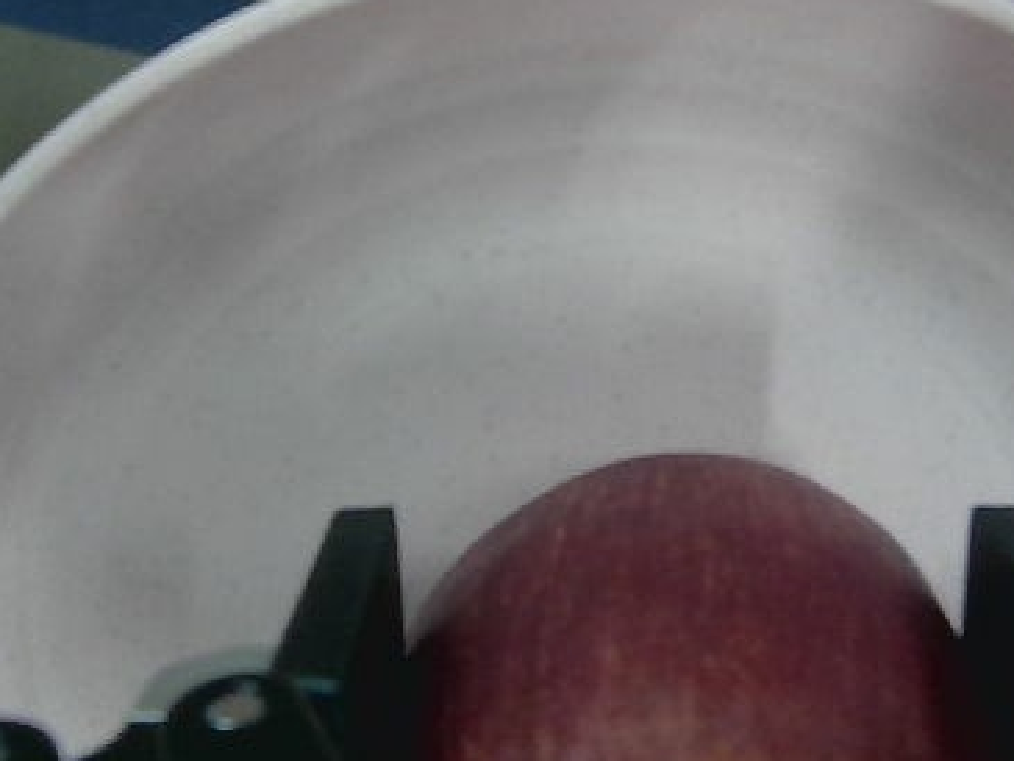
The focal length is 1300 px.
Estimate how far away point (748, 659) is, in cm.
12.5
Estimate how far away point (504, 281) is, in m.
0.162
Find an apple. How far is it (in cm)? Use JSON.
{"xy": [698, 717], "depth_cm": 12.0}
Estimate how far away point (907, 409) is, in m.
0.169
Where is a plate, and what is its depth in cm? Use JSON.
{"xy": [484, 218], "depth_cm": 15.8}
